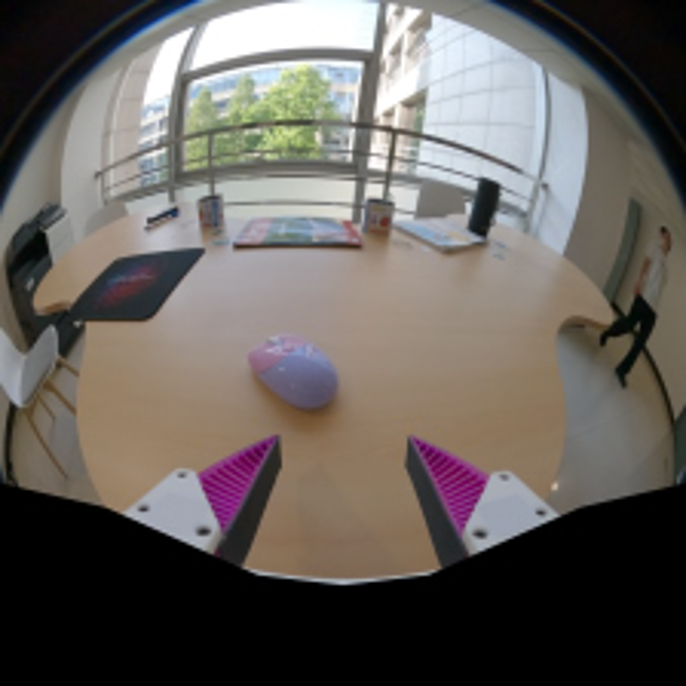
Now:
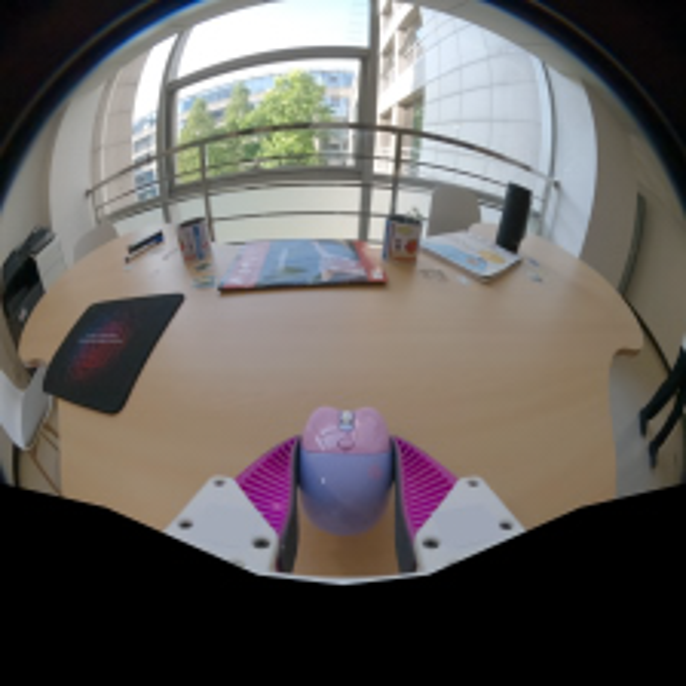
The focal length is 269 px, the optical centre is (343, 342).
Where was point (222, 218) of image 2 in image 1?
[224, 204]
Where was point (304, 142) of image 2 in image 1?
[306, 136]
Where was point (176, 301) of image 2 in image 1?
[197, 253]
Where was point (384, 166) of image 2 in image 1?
[378, 163]
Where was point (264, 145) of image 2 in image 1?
[266, 138]
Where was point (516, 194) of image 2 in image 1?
[485, 187]
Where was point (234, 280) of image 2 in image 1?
[245, 239]
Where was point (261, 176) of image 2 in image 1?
[262, 167]
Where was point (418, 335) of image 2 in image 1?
[380, 277]
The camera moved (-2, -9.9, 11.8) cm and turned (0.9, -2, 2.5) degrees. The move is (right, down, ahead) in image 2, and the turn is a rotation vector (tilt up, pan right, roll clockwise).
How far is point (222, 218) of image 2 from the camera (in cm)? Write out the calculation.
Match in image 1: (224, 204)
Lens distortion: too large to triangulate
Depth by eye ≈ 163.0 cm
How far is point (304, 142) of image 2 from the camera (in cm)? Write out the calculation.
Match in image 1: (306, 136)
Lens distortion: too large to triangulate
Depth by eye ≈ 138.3 cm
